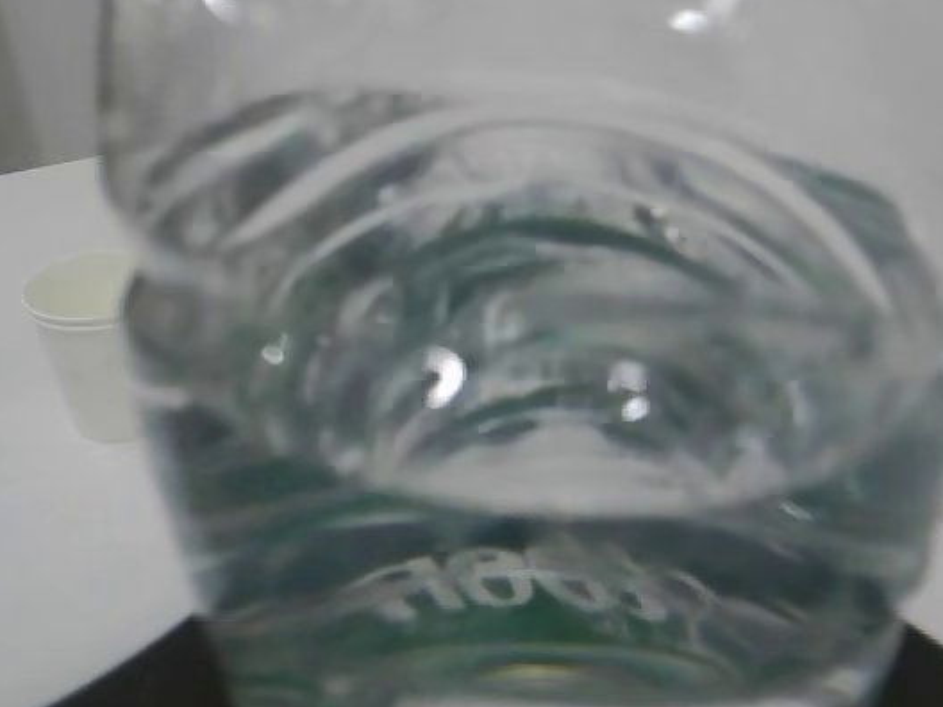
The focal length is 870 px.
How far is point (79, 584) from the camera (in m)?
0.41
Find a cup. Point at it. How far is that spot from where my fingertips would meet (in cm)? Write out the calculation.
Where the fingertips would meet: pixel (531, 504), depth ~ 12.1 cm
Cup: pixel (81, 343), depth ~ 43.6 cm
Forward = object depth - fingertip depth = 43.6 - 12.1 = 31.5 cm
Right of the fingertips ~ -22.5 cm
Down from the fingertips ~ -1.4 cm
Straight-line distance = sqrt(forward**2 + right**2 + down**2) = sqrt(31.5**2 + (-22.5)**2 + (-1.4)**2) = 38.7 cm
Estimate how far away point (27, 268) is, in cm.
63.8
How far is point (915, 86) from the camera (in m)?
0.41
